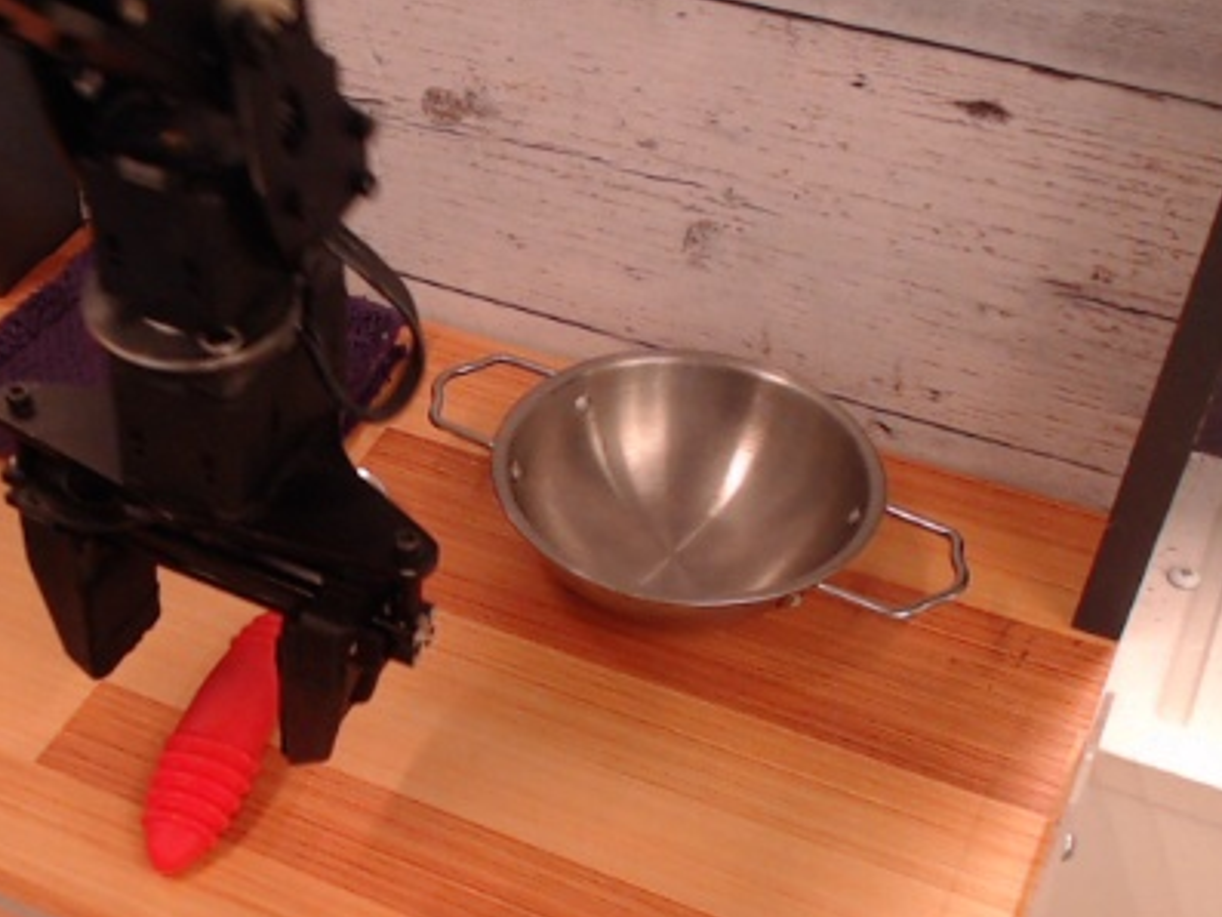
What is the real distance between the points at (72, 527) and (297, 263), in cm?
9.1
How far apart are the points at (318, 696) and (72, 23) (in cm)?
16.9
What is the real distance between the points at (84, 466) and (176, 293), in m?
0.062
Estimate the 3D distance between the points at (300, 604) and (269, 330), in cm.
6.4
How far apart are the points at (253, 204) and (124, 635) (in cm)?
14.5
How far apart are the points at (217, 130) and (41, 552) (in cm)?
11.6
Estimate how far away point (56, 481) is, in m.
0.398
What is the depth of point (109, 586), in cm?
41.8
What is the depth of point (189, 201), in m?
0.316
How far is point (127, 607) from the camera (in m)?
0.430
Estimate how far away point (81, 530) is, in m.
0.397
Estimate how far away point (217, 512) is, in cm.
36.9
